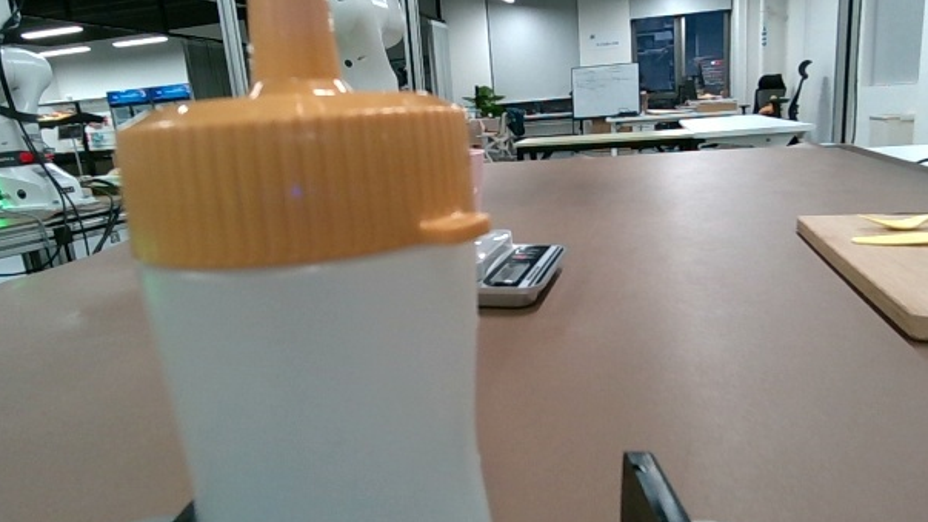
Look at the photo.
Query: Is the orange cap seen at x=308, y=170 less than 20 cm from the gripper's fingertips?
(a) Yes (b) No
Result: (a) Yes
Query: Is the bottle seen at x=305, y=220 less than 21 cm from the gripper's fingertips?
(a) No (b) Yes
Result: (b) Yes
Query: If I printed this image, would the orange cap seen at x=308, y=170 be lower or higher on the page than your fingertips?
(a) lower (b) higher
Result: (b) higher
